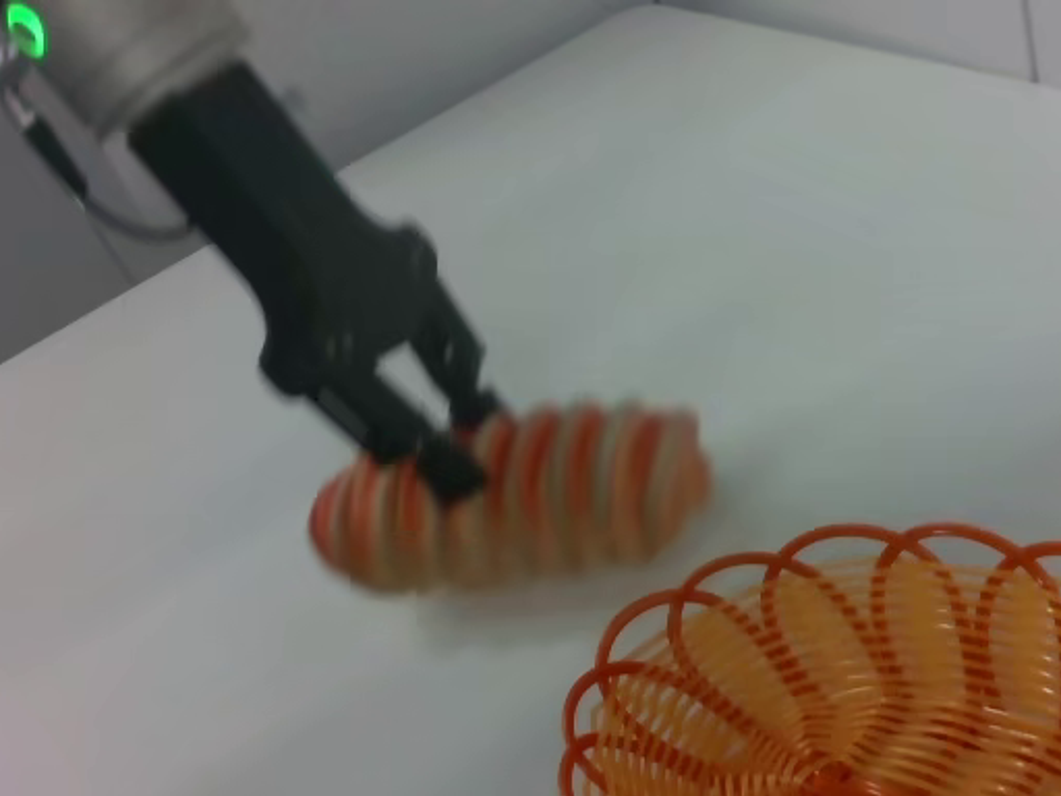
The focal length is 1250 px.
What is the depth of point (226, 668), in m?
0.597
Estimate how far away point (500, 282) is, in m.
0.797
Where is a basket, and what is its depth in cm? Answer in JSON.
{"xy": [927, 770], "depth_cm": 42.5}
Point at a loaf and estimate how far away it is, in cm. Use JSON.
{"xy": [510, 498], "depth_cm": 51.7}
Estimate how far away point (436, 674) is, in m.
0.547
